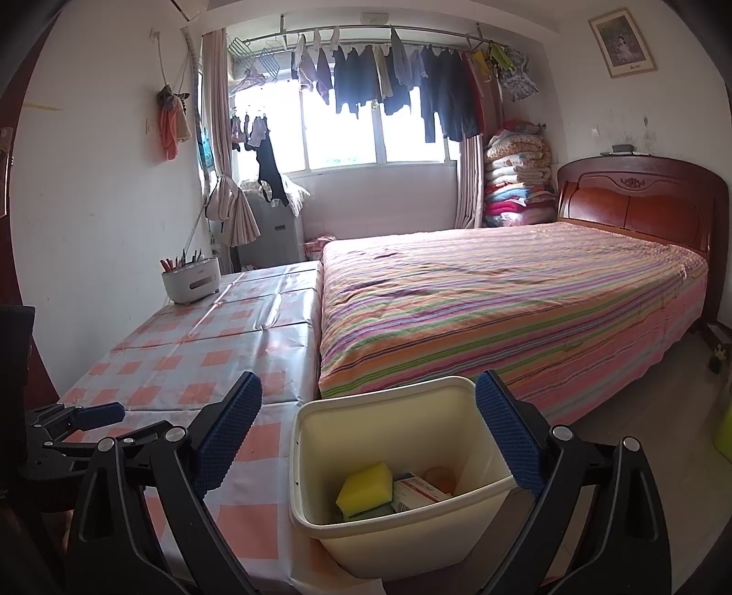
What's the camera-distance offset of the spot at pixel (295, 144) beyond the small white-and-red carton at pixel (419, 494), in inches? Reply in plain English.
The spot at pixel (295, 144) is farther from the camera than the small white-and-red carton at pixel (419, 494) by 88 inches.
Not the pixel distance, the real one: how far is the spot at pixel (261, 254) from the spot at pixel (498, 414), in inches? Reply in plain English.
distance from the spot at pixel (261, 254) to the spot at pixel (498, 414) is roughly 94 inches
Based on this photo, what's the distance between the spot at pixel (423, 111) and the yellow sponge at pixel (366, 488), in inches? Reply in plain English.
The direct distance between the spot at pixel (423, 111) and the yellow sponge at pixel (366, 488) works out to 112 inches.
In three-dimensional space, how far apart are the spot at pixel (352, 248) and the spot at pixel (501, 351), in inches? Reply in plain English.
The estimated distance from the spot at pixel (501, 351) to the spot at pixel (352, 248) is 41 inches.
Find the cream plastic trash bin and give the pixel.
(315, 462)
